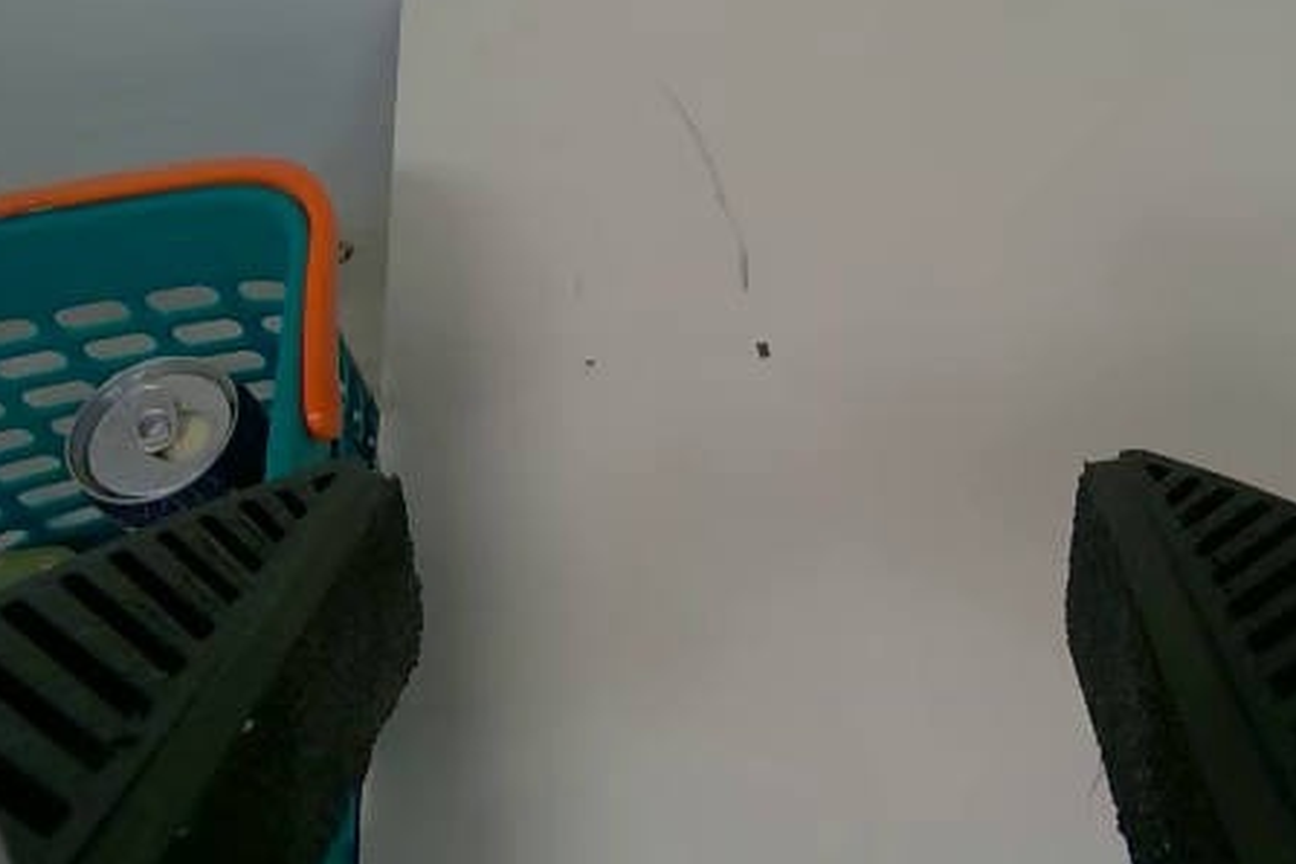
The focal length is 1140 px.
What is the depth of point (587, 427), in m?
0.369
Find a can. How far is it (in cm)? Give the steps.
Pixel: (169, 433)
Endpoints: (70, 473), (253, 400)
Span in the image = √((253 − 70)² + (473 − 400)²) = 197 px
True span ≈ 6.0 cm
Distance from the camera = focal length × true span ÷ span in the image = 1140 × 6.0 ÷ 197 = 34.7 cm
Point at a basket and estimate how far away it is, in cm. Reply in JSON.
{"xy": [36, 294], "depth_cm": 40.0}
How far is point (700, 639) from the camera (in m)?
0.330
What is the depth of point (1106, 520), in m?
0.109
